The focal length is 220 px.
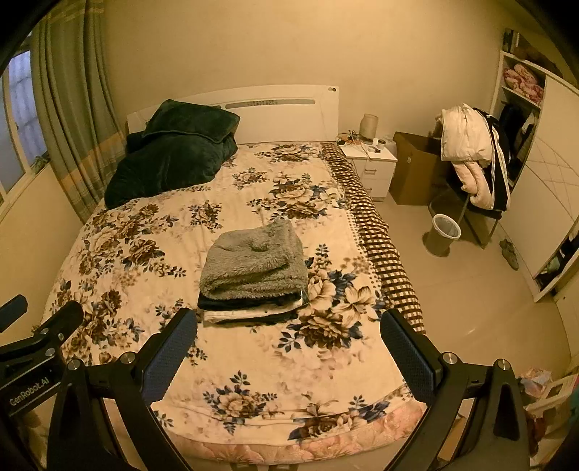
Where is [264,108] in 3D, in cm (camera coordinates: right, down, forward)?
(-19.8, -112.2, 153.8)

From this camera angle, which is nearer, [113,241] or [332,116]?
[113,241]

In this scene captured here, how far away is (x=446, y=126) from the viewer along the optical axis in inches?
49.29

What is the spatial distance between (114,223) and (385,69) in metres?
2.340

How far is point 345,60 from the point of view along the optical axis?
4.188 ft

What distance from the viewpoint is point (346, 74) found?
1373 mm

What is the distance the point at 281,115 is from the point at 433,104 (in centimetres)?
153.8

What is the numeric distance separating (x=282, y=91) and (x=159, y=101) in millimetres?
1079

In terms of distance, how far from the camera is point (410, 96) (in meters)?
1.469

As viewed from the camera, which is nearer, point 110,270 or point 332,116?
point 110,270

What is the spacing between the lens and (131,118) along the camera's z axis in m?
1.387

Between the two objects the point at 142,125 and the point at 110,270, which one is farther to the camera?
the point at 142,125

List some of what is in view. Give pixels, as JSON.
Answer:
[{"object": "floral bedspread", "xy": [152, 232]}, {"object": "floor", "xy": [470, 290]}]

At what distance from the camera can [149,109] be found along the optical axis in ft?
4.532

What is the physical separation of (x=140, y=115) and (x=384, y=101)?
7.278 ft

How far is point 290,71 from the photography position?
4.446 ft

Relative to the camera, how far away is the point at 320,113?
1607 mm

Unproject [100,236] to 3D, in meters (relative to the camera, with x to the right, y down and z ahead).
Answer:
(-1.082, -0.054, 0.913)
